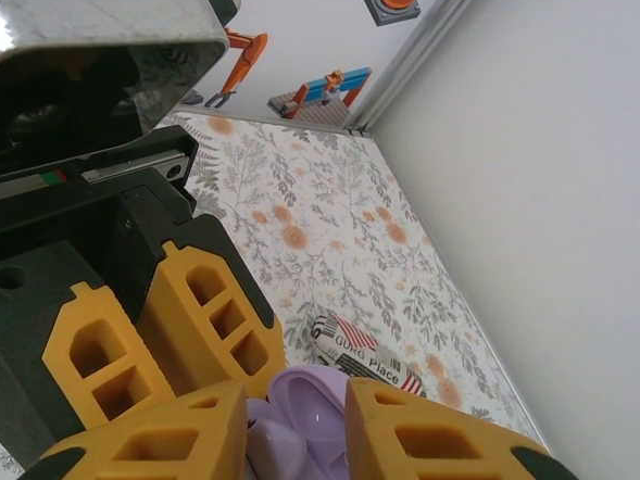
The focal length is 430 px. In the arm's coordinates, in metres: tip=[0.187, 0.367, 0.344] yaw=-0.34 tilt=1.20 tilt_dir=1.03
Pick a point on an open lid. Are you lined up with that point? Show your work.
Open lid: pixel (320, 403)
Going straight down, the gripper lands at: (272, 416)
Offset right in the image ~ 0.012 m
Offset up in the image ~ 0.004 m
Image right, in the arm's axes = (cos(yaw), sin(yaw)) = (cos(-0.34), sin(-0.34)) = (0.943, -0.333)
Image up, in the arm's axes = (-sin(yaw), cos(yaw)) = (0.333, 0.943)
Move = offset right * image right + offset up * image up = 0.012 * (0.943, -0.333) + 0.004 * (0.333, 0.943) = (0.013, 0.000) m
Goal = tip + move = (0.187, 0.367) + (0.013, 0.000) = (0.200, 0.367) m
Length of the move = sqrt(0.013**2 + 0.000**2) = 0.013 m
Lined up (within 0.02 m)? 0.013 < 0.02, so yes
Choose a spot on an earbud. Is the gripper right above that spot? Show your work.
Earbud: pixel (281, 446)
Going straight down, the gripper lands at: (272, 416)
Offset right in the image ~ 0.002 m
Offset up in the image ~ -0.007 m
Image right, in the arm's axes = (cos(yaw), sin(yaw)) = (cos(-0.34), sin(-0.34)) = (0.943, -0.333)
Image up, in the arm's axes = (-sin(yaw), cos(yaw)) = (0.333, 0.943)
Move = offset right * image right + offset up * image up = 0.002 * (0.943, -0.333) + (-0.007) * (0.333, 0.943) = (0.000, -0.007) m
Goal = tip + move = (0.187, 0.367) + (0.000, -0.007) = (0.187, 0.360) m
Length of the move = sqrt(0.000**2 + (-0.007)**2) = 0.007 m
Lined up (within 0.02 m)? 0.007 < 0.02, so yes
